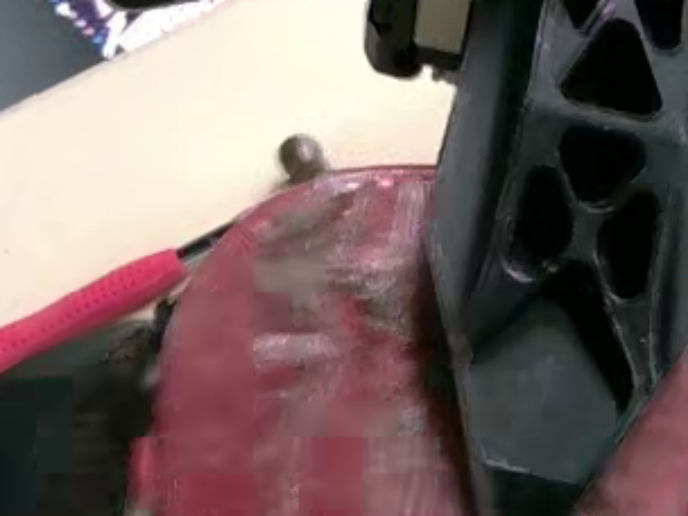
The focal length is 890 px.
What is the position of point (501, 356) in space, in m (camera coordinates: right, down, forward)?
(0.013, 0.008, 0.076)

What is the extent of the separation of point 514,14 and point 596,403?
0.040 m

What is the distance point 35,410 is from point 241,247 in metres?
0.032

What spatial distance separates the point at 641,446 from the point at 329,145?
1.161 ft

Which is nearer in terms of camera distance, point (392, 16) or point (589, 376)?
point (589, 376)

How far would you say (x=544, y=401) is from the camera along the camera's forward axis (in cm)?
7.4

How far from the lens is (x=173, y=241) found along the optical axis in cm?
41.7

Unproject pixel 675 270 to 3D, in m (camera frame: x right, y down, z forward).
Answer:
(0.028, 0.001, 0.074)

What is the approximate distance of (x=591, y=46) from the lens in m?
0.082

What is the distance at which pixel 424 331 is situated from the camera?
0.283 ft

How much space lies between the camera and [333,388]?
0.272 ft

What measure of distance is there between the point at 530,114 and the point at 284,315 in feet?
0.103

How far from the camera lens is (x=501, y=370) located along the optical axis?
7.6 centimetres

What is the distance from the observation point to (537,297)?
0.252ft

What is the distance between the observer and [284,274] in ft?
0.308

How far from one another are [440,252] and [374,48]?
0.054m

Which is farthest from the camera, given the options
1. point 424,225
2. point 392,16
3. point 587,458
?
point 392,16

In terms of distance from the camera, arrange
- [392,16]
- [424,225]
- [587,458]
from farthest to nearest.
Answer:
[392,16] > [424,225] > [587,458]

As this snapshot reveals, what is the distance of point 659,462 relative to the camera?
7.7 centimetres

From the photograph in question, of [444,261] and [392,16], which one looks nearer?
[444,261]

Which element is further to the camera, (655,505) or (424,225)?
(424,225)

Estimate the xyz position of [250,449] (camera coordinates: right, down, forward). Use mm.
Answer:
(-9, 17, 81)
